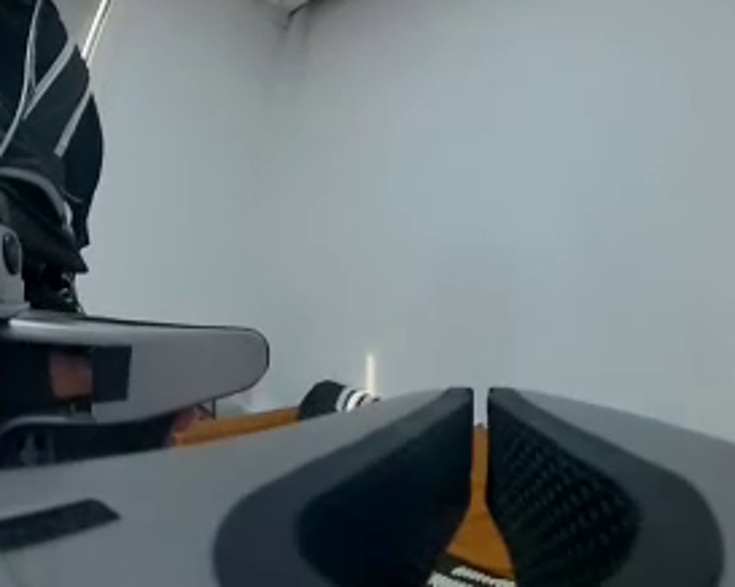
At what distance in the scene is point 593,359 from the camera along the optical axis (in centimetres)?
104.5

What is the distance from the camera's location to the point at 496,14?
48.32 inches

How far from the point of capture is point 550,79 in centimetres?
108.5

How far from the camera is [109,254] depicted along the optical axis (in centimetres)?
191.7

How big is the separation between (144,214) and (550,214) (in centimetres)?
189.5

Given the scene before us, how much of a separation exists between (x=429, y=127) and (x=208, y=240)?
4.511 feet

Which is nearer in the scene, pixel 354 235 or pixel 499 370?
pixel 499 370

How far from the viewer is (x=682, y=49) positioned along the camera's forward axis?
2.497ft

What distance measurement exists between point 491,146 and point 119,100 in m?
1.806

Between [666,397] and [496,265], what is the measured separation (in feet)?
2.105

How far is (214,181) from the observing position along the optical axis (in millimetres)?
2191

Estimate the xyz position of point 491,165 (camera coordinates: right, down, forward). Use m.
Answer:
(0.411, -0.425, 1.277)

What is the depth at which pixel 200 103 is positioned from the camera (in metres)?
2.056

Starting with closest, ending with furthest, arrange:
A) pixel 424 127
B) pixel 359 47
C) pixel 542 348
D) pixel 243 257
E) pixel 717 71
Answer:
pixel 717 71, pixel 542 348, pixel 424 127, pixel 359 47, pixel 243 257

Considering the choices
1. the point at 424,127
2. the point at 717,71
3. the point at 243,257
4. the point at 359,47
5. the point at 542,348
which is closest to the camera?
the point at 717,71

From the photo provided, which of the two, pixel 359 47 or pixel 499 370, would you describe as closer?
pixel 499 370

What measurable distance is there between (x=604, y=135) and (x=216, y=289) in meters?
2.048

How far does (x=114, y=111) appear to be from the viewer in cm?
180.1

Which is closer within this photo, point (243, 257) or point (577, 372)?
point (577, 372)

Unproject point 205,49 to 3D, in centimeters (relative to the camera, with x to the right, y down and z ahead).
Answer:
(-96.7, -127.4, 199.9)

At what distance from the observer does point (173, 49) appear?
1.898 m

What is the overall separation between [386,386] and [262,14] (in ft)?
7.253

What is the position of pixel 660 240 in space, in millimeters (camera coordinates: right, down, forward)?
(759, -103, 881)
